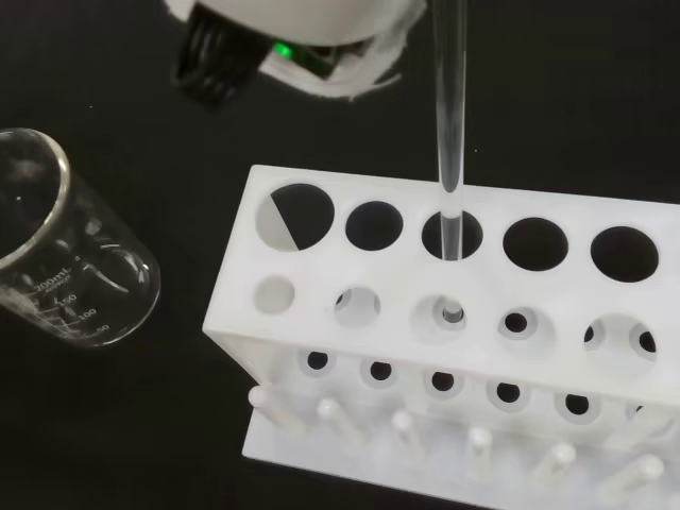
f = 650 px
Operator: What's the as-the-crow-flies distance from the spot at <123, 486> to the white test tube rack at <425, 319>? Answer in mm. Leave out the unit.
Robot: 169
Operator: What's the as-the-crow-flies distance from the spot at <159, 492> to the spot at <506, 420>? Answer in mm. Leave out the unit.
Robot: 157
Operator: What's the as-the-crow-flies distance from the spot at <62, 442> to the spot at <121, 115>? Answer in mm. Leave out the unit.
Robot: 193
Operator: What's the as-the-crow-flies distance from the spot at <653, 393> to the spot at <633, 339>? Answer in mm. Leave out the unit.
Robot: 95
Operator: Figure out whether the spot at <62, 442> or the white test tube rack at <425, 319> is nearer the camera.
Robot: white test tube rack at <425, 319>
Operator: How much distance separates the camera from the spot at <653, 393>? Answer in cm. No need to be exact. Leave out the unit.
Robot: 20
